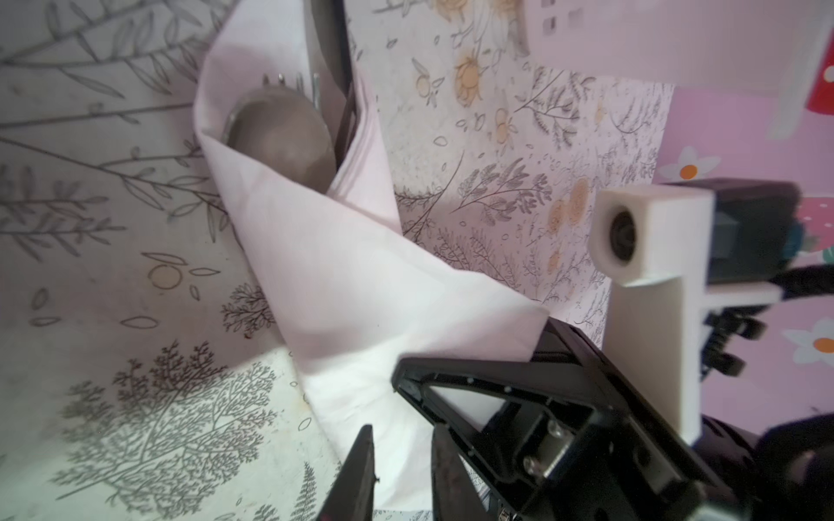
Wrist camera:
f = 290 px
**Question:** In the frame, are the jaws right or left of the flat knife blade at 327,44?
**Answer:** Right.

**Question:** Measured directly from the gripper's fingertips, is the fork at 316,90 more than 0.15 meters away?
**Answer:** No.

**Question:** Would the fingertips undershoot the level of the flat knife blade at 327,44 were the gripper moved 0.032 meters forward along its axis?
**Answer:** Yes.

